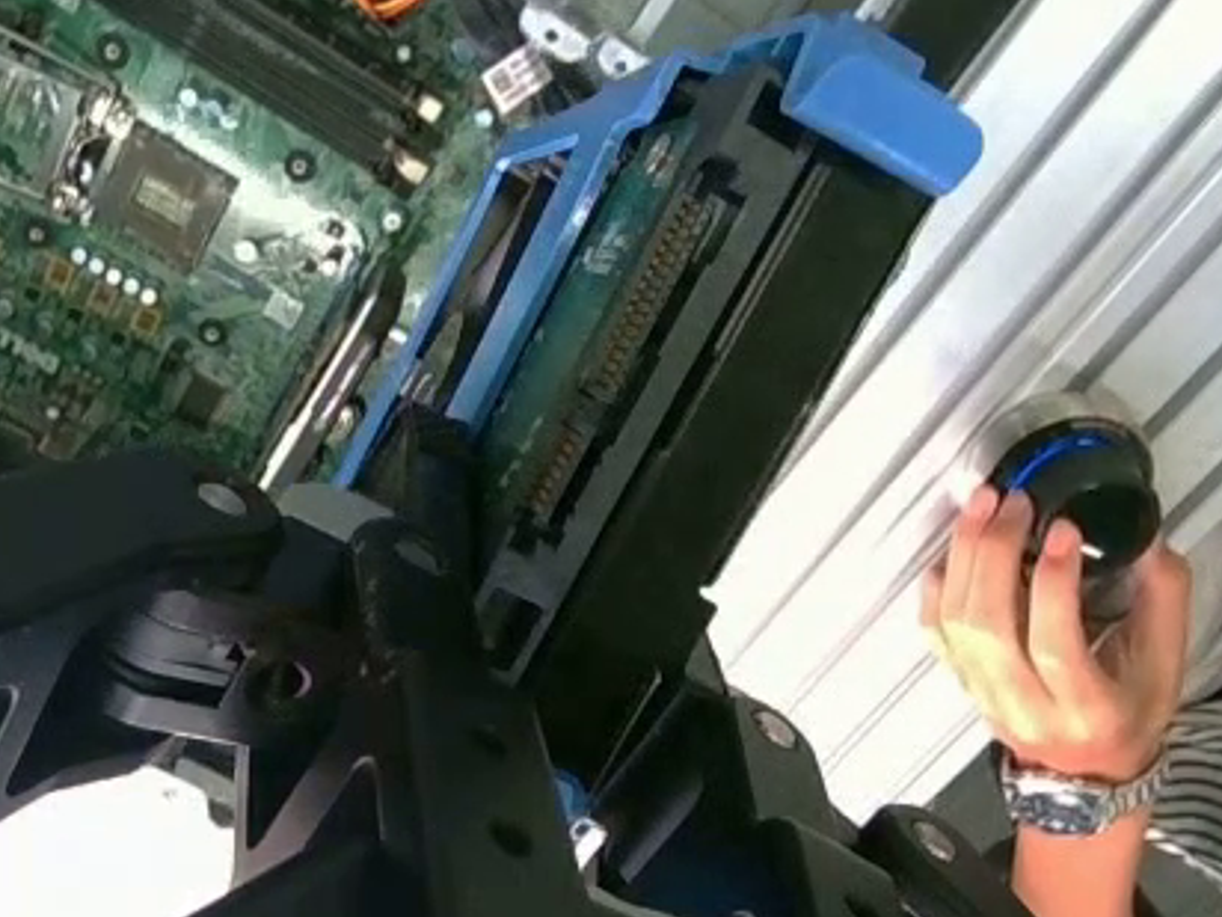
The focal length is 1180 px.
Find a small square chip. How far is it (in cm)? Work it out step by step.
Pixel: (167, 200)
Endpoints: (114, 167), (215, 228)
Size in pixels = sqrt((215 - 114)^2 + (228 - 167)^2) = 118 px
True size ≈ 4.2 cm
Distance = focal length * true size / size in pixels = 1180 * 4.2 / 118 = 42.0 cm
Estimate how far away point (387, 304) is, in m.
0.393
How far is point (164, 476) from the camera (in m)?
0.108
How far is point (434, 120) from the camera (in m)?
0.410
